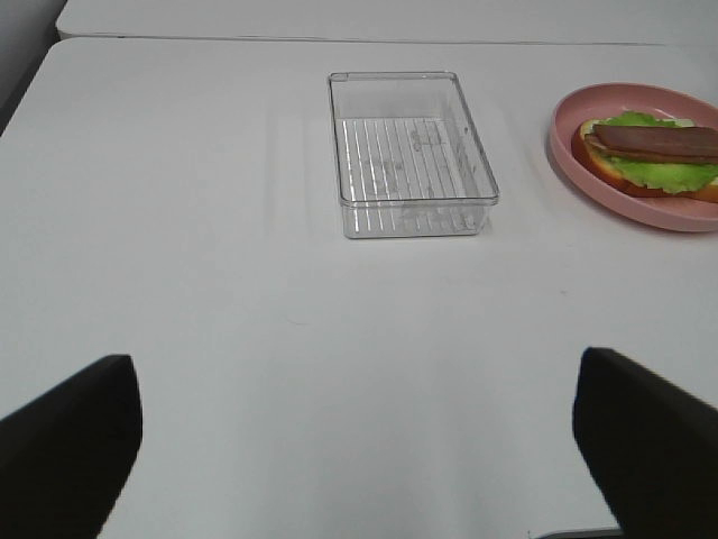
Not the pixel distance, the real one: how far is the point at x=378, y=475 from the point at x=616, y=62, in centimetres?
Around 59.1 centimetres.

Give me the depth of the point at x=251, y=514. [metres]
Maybe 0.330 metres.

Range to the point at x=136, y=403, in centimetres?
It's 11.9 centimetres away.

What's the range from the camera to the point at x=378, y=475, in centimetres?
Close to 34.9 centimetres.

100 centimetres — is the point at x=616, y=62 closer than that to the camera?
yep

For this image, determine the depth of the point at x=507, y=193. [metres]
That's 0.530 metres.

